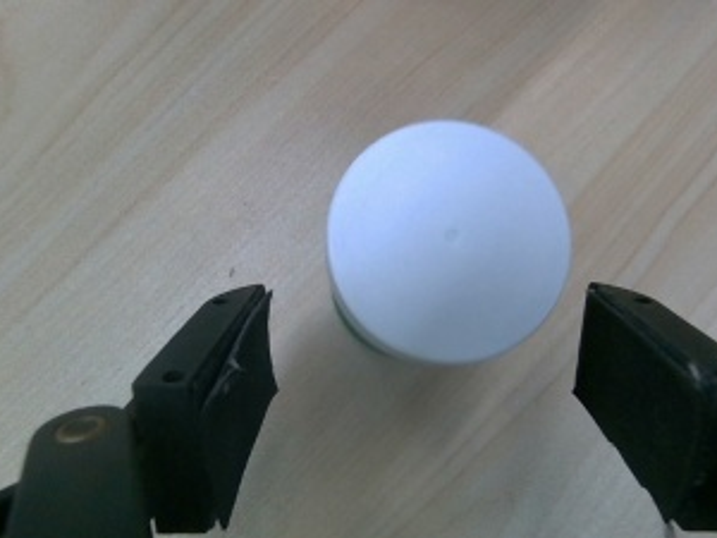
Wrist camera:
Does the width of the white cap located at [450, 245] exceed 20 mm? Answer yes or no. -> Yes
